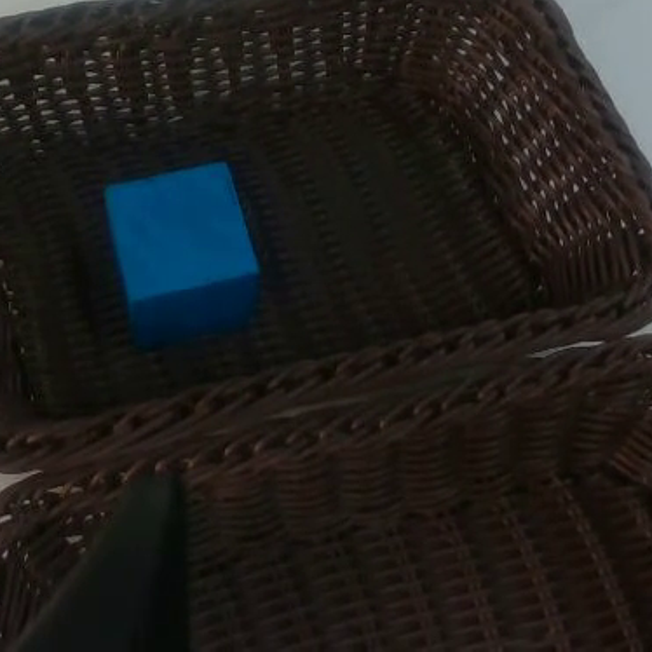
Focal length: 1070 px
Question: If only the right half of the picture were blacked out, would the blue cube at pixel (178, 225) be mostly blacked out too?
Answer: no

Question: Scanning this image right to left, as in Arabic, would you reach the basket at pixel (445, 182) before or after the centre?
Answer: before

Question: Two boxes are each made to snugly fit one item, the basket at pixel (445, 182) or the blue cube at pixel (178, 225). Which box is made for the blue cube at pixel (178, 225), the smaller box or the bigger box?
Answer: the smaller box

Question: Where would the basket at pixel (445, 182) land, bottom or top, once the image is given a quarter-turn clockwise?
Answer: bottom

